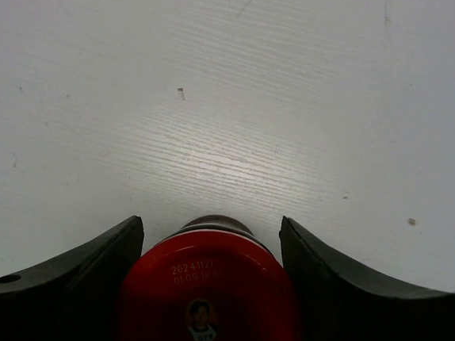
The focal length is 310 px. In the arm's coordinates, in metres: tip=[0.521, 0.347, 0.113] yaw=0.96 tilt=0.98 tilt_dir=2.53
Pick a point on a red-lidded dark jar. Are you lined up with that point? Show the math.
Red-lidded dark jar: pixel (208, 308)
Spot straight below the gripper: (212, 224)
Offset right in the picture ≈ 0.001 m
Offset up in the picture ≈ -0.026 m
Picture right, in the arm's axes = (cos(yaw), sin(yaw)) = (cos(0.96), sin(0.96)) = (0.574, 0.819)
Picture up, in the arm's axes = (-sin(yaw), cos(yaw)) = (-0.819, 0.574)
Move = offset right · picture right + offset up · picture up = 0.001 · (0.574, 0.819) + (-0.026) · (-0.819, 0.574) = (0.022, -0.014) m
Goal = tip + move = (0.521, 0.347) + (0.022, -0.014) = (0.543, 0.333) m
Length of the move = √(0.022² + (-0.014)²) = 0.026 m
Lined up (within 0.02 m)? 0.026 ≥ 0.02, so no
